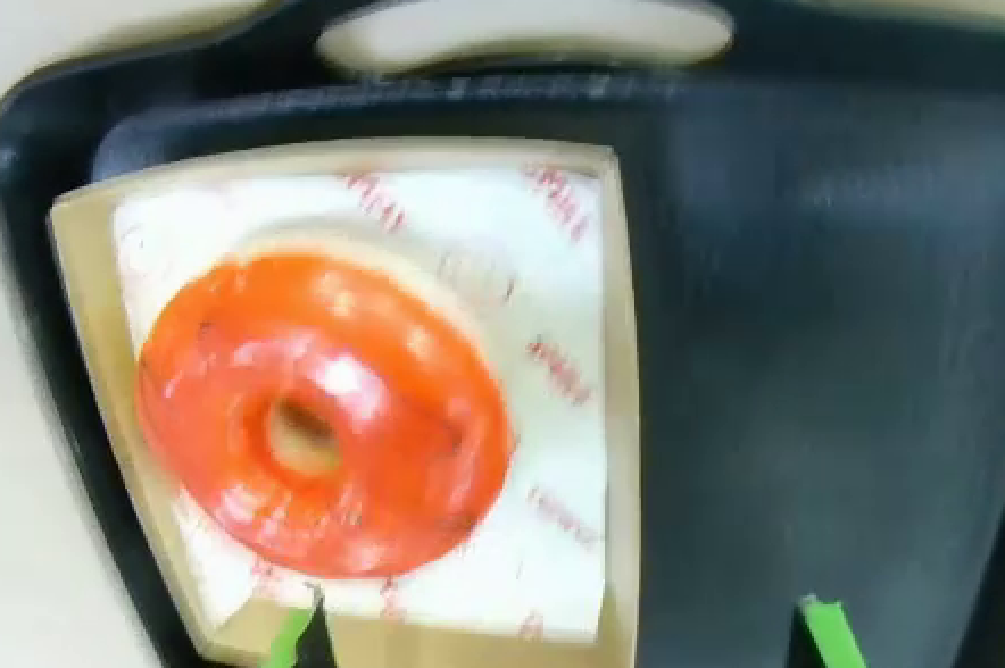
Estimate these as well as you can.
Q: Is the red donut at <321, 412>'s width under 63 mm?
A. No
B. Yes
A: A
Q: Camera distance of the red donut at <321, 412>?
A. 776 mm
B. 373 mm
C. 180 mm
D. 87 mm
A: C
